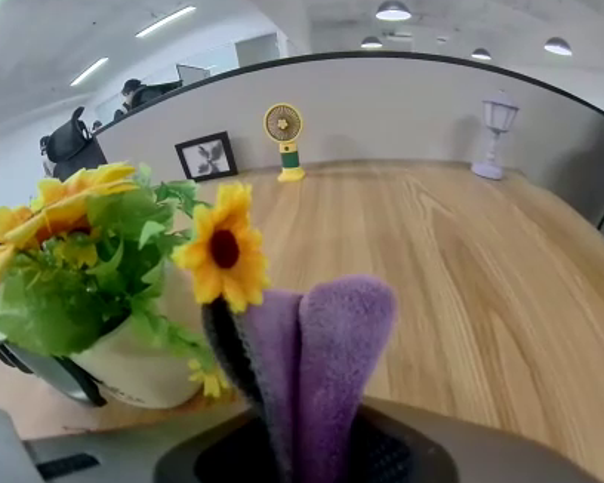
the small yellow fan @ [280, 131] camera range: 0.435 metres.
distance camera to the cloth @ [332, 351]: 0.068 metres.
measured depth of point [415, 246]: 0.240 metres.
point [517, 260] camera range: 0.198 metres.
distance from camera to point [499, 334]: 0.134 metres.
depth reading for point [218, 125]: 0.536 metres.
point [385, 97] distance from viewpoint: 0.457 metres.
